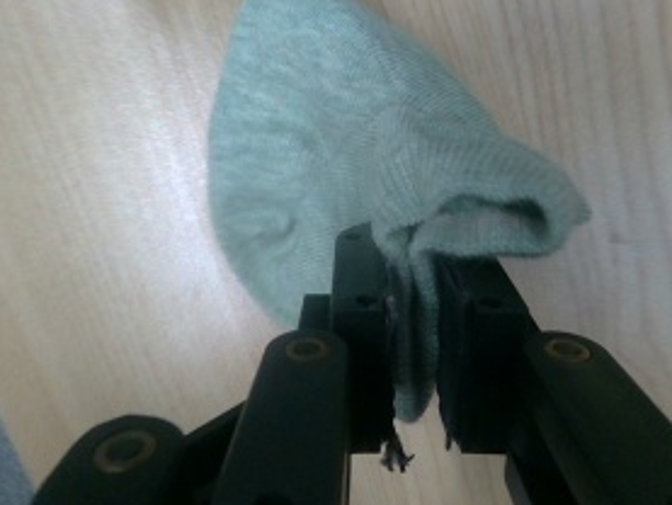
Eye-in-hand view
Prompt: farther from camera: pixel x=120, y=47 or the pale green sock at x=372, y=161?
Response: That would be pixel x=120, y=47.

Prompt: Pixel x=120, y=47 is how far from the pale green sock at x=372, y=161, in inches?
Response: Around 3.2 in, point to point.

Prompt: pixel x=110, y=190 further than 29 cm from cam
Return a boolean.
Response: false

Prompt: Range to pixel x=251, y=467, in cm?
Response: Roughly 5.3 cm.

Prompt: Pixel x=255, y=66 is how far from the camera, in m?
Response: The depth is 0.112 m.

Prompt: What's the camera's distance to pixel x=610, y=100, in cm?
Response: The camera is 13.4 cm from pixel x=610, y=100.

